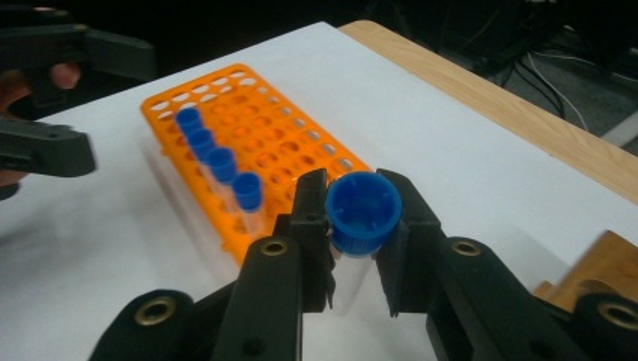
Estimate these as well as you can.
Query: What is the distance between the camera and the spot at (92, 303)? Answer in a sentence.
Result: The spot at (92, 303) appears at a camera distance of 0.248m.
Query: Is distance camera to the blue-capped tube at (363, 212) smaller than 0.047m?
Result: No.
